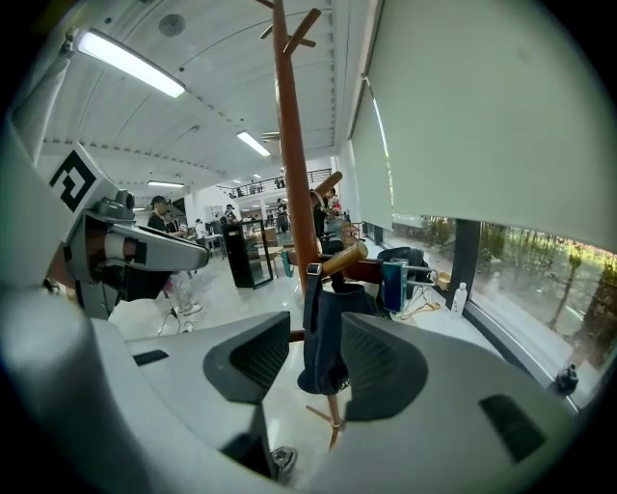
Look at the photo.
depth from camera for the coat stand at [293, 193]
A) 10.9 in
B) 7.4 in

B)

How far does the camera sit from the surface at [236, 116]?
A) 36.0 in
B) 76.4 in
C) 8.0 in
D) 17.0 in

B)

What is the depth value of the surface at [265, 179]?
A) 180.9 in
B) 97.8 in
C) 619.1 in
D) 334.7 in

A)

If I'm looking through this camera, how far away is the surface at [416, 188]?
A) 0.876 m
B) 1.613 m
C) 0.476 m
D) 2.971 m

A)

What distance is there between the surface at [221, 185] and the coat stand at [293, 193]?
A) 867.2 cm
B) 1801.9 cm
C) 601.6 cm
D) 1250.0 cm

C)

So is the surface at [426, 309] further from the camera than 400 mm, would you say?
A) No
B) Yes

B)

